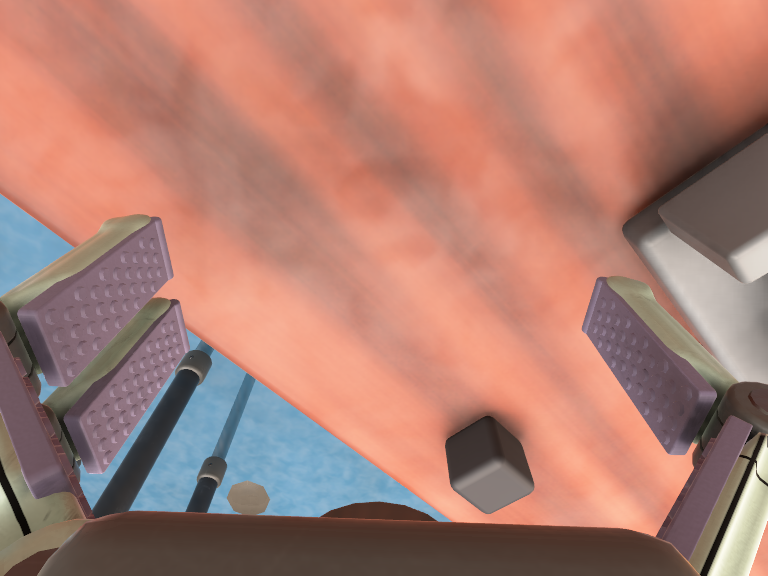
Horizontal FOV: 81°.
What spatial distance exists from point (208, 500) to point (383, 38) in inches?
32.63

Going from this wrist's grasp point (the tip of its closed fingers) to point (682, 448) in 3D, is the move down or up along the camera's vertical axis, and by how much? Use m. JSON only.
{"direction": "down", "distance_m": 0.032}

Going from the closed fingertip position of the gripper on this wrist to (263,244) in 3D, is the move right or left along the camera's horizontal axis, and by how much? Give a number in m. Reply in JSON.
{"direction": "left", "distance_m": 0.044}

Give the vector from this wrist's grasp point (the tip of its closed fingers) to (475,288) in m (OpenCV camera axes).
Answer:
(0.035, -0.002, 0.041)

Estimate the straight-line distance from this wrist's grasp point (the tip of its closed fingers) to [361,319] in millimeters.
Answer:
50

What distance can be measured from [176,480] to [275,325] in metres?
1.492

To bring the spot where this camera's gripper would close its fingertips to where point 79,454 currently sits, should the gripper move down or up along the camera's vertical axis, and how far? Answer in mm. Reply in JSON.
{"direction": "down", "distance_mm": 34}

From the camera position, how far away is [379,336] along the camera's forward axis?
0.607 ft

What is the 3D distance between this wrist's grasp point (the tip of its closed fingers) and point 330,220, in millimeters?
42

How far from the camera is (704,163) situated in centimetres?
14.9

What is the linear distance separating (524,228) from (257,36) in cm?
10.6

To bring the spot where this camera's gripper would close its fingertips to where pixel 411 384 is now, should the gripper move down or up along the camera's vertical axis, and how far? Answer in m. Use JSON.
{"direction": "down", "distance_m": 0.040}

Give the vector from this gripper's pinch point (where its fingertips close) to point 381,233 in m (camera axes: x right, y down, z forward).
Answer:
(-0.001, -0.022, 0.030)

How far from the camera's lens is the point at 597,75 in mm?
136

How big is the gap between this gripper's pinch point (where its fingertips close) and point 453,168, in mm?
51

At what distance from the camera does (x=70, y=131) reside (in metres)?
0.146

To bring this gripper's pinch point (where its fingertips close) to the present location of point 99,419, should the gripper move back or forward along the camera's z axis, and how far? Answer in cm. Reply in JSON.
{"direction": "back", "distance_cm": 3.3}

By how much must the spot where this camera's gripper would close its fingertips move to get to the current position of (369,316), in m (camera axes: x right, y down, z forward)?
(-0.006, 0.009, 0.048)

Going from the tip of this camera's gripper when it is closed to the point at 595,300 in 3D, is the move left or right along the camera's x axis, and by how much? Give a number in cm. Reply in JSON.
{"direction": "right", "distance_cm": 6.0}

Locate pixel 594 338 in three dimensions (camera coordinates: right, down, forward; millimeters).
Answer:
(60, 14, 129)
